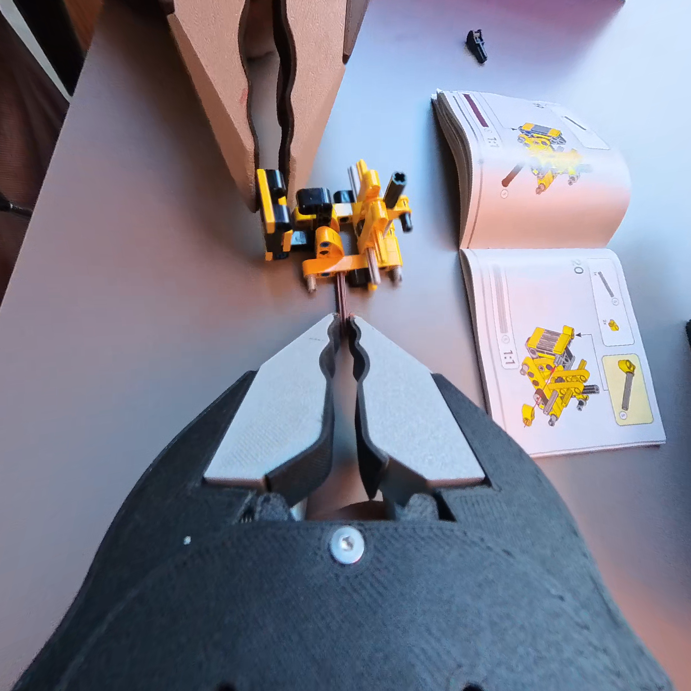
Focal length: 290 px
Input: How much distance separates the camera from the dark rod at (342, 294), in cm? A rough figure will do. Answer in a sentence.
Output: The distance between the lens and the dark rod at (342, 294) is 16 centimeters.
Input: Checking: how far is the surface at (374, 195) from my camera right now, in cm? A rough figure will do. Answer in a sentence.
Output: The camera's distance to the surface at (374, 195) comes out to 13 centimeters.
Input: From the camera, how far is the surface at (111, 118), in cm? A rough figure will do. Answer in a sentence.
Output: From the viewpoint of this photo, the surface at (111, 118) is 16 centimeters away.
Input: I want the one farther from the camera, the surface at (654, 356) or the grey tabletop at (149, 335). Answer in a sentence.
Output: Of the pair the surface at (654, 356) and the grey tabletop at (149, 335), the one farther out is the surface at (654, 356).
